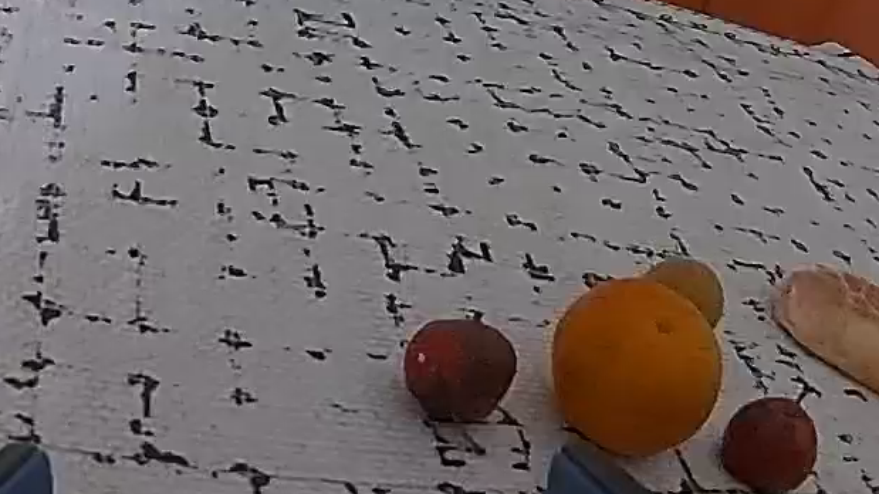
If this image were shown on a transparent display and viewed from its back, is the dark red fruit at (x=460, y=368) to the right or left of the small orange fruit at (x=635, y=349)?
Right
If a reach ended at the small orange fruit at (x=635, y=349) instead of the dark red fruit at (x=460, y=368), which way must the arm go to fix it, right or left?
Left
